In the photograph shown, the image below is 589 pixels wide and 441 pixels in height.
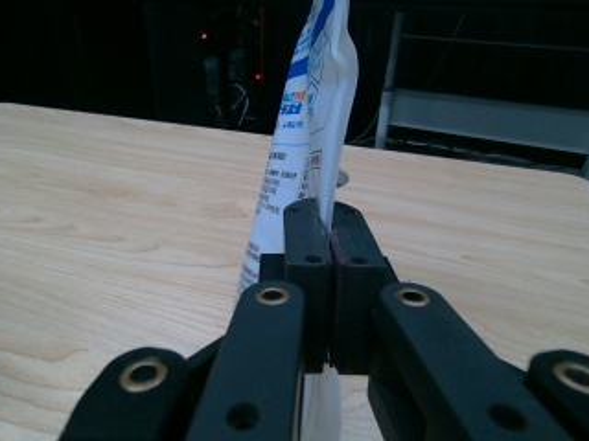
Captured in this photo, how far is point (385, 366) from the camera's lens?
73 millimetres

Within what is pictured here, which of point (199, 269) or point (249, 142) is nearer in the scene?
point (199, 269)

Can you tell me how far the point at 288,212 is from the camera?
0.103 m

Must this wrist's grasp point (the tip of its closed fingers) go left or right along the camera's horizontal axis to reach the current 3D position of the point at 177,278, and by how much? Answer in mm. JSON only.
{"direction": "left", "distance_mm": 87}

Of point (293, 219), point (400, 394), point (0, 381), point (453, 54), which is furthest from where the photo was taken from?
point (453, 54)

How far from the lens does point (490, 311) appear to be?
0.247 meters

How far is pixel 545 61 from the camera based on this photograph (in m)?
1.308

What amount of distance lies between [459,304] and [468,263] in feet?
0.144

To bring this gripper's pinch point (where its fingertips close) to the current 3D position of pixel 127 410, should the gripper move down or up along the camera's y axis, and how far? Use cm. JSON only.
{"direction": "down", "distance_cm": 1.8}

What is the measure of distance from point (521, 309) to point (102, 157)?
41.9 centimetres

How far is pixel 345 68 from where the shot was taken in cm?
9.6

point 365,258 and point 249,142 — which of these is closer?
point 365,258

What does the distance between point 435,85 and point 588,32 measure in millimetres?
459

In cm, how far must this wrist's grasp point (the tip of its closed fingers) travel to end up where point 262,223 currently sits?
4.2

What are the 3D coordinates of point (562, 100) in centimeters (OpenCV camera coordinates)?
(88.7, -40.0, 133.3)

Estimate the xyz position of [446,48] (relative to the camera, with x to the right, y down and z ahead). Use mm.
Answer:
(534, -606, 1412)

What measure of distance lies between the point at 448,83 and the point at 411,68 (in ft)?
0.469

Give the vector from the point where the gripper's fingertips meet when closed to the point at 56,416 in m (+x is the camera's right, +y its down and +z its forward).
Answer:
(-0.122, 0.088, 0.077)

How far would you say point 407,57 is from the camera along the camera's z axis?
4.824 feet

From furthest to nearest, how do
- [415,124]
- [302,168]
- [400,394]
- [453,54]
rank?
[415,124] > [453,54] > [302,168] > [400,394]

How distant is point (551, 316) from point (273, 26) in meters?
1.802

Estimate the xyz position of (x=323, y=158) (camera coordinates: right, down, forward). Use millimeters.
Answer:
(7, -16, 104)

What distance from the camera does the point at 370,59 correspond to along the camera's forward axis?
1.624 meters

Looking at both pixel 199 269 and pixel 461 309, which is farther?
pixel 199 269

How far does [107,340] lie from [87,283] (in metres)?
0.058

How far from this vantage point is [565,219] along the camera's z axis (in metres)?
0.330

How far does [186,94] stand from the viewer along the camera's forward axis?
144.5 cm
